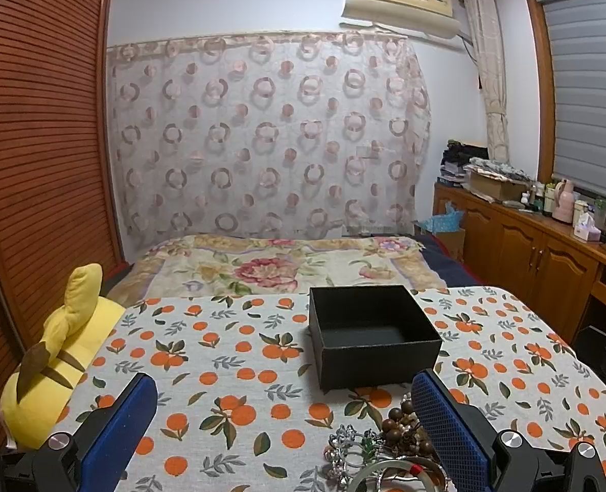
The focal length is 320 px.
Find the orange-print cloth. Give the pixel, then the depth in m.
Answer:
(234,397), 0.287 m

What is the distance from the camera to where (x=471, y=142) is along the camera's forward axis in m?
2.183

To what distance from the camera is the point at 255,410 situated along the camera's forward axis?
10.69 inches

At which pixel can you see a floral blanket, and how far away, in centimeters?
(275, 264), 134.0 centimeters

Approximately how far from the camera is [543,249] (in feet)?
4.120

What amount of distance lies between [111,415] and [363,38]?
2.479 metres

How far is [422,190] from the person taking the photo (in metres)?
2.347

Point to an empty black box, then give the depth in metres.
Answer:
[374,335], 0.396 metres

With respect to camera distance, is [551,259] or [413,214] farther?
[413,214]

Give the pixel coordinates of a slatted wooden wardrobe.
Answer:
(4,167)

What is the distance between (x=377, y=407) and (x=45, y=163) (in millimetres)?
1049

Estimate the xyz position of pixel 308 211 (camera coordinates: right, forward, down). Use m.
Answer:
(0.040, 2.286, -0.252)

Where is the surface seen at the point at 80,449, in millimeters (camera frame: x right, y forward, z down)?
(-57, 52, 50)

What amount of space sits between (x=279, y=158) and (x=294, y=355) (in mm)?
1943

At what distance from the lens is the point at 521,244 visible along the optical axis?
1417 millimetres

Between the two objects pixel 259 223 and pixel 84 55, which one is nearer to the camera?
pixel 84 55

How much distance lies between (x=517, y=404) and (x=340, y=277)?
98.1cm

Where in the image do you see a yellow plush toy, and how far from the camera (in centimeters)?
(54,373), 38.5 centimeters

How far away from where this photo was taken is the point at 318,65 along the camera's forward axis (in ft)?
6.422

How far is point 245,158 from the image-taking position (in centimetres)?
211.0

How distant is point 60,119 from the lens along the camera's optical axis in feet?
2.482

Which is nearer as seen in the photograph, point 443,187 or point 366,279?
point 366,279
